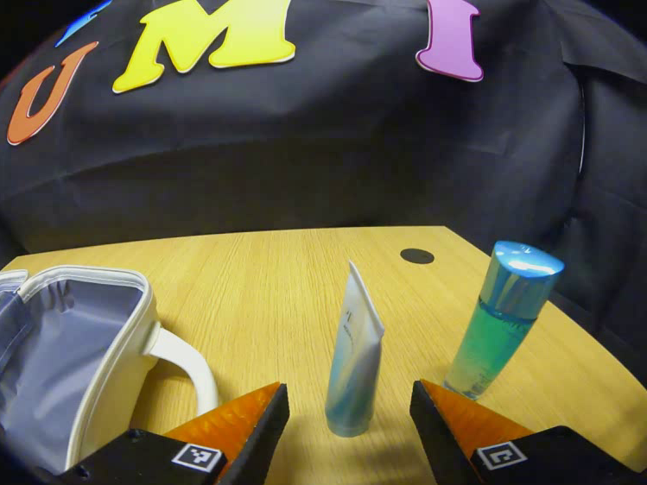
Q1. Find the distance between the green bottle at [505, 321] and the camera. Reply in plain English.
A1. Looking through the camera, the green bottle at [505, 321] is about 0.105m away.

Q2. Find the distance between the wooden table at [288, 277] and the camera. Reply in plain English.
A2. Looking through the camera, the wooden table at [288, 277] is about 0.331m away.

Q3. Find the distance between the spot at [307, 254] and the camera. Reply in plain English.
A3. Looking through the camera, the spot at [307, 254] is about 0.389m away.

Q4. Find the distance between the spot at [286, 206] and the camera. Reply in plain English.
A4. Looking through the camera, the spot at [286, 206] is about 0.458m away.

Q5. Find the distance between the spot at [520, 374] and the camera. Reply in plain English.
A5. Looking through the camera, the spot at [520, 374] is about 0.167m away.

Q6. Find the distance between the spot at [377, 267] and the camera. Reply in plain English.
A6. Looking through the camera, the spot at [377, 267] is about 0.353m away.

